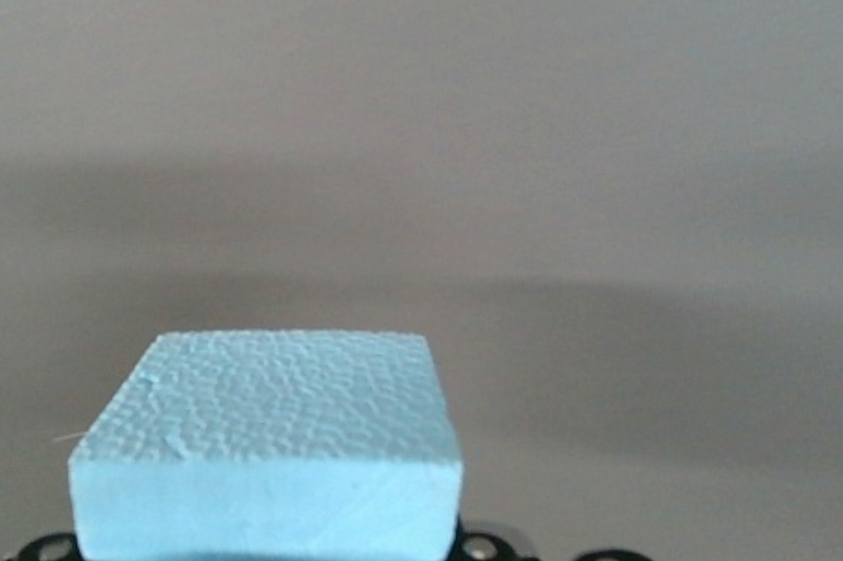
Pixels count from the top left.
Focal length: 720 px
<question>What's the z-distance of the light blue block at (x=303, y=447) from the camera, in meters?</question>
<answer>approximately 0.107m</answer>
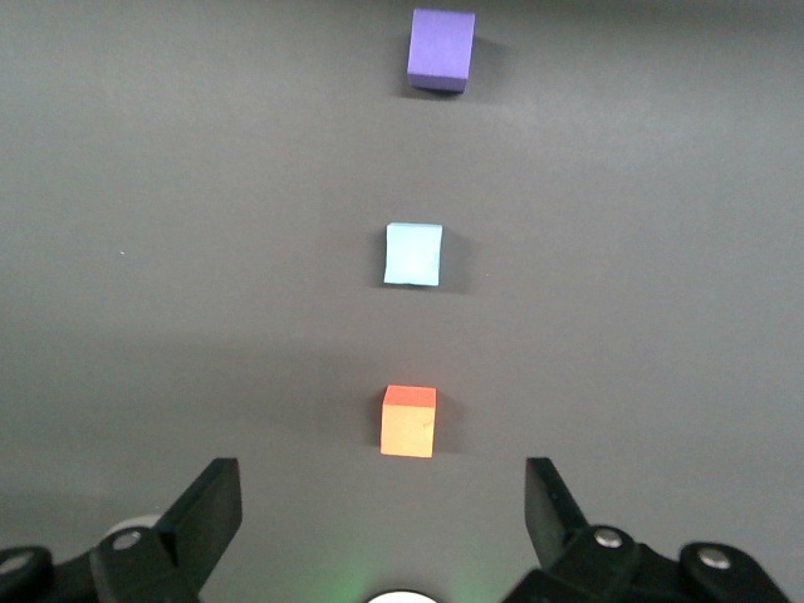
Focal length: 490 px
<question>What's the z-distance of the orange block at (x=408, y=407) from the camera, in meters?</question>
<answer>approximately 0.557m</answer>
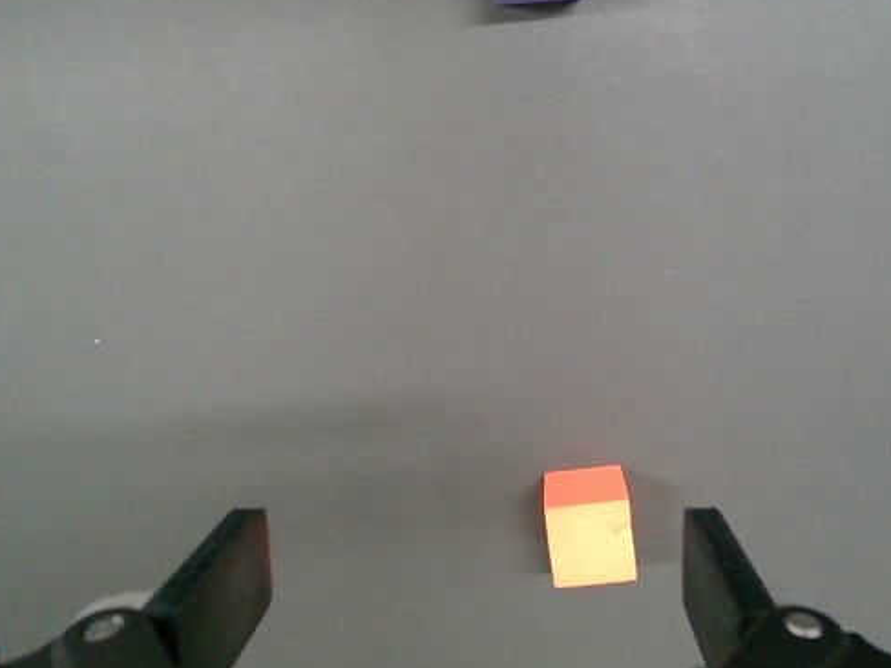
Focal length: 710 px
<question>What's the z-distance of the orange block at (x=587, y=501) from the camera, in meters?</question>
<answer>approximately 0.506m</answer>
